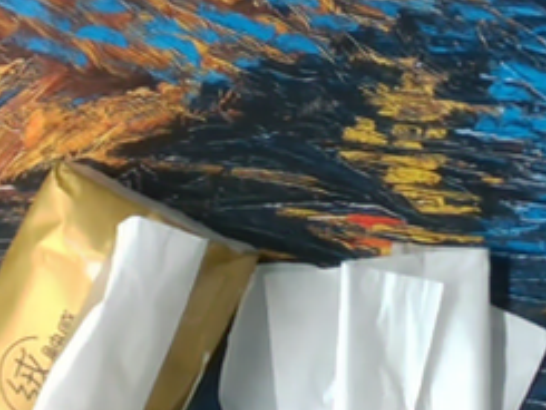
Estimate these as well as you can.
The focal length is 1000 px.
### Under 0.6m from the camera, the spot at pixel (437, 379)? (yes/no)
yes

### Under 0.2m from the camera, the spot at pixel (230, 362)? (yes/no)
no

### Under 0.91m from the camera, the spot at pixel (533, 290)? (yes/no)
yes

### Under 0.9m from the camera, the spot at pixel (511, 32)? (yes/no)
yes

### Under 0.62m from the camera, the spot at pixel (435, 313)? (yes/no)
yes

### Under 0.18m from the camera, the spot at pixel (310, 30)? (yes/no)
no

